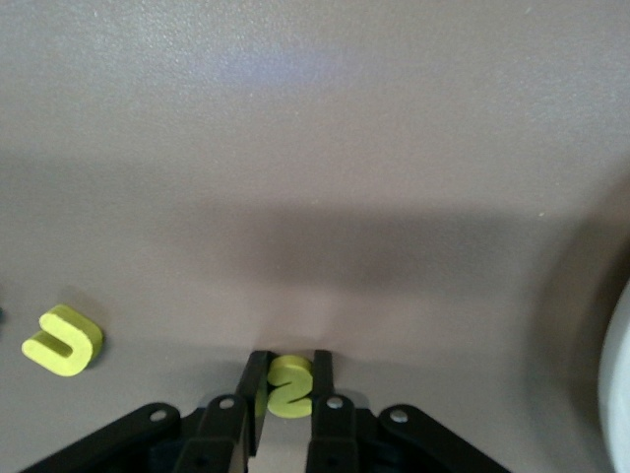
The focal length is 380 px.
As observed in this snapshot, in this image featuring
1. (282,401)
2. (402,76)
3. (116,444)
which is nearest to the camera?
(116,444)

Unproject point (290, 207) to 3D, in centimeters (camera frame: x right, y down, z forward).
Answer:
(-1.0, -1.1, 14.1)

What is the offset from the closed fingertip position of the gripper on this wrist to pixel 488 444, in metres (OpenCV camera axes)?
(0.086, 0.031, 0.001)

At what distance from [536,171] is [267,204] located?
9.9 centimetres

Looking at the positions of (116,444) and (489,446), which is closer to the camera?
(116,444)

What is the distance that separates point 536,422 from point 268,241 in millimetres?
138

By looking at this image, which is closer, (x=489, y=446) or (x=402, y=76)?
(x=402, y=76)

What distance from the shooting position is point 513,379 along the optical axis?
0.157 m

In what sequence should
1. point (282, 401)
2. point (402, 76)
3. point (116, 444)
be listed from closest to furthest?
point (116, 444) < point (402, 76) < point (282, 401)

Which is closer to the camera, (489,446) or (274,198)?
(274,198)

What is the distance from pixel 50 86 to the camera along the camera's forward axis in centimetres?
13.1

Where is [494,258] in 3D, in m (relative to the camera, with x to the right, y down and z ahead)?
(0.068, 0.008, 0.146)

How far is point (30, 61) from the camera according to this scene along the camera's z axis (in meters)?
0.129

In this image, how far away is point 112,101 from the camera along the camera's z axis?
0.132 meters

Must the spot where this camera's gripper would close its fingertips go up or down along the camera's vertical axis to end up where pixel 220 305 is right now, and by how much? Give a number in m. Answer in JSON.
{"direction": "up", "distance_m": 0.033}

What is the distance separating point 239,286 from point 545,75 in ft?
0.438

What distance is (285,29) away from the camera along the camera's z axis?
12.7cm

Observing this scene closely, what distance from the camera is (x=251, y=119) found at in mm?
134

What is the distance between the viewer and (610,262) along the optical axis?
5.71 inches

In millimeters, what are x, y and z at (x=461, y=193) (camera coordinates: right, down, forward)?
(53, -16, 140)

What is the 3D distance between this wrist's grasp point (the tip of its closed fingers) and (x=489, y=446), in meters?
0.092

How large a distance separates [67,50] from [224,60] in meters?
0.054

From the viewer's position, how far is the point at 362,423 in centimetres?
11.6

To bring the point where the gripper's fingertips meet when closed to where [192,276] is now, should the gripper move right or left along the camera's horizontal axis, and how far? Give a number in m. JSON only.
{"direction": "left", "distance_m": 0.038}

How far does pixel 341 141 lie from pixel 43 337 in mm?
138

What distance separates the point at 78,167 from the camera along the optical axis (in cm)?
13.7

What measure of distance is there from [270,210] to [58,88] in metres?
0.084
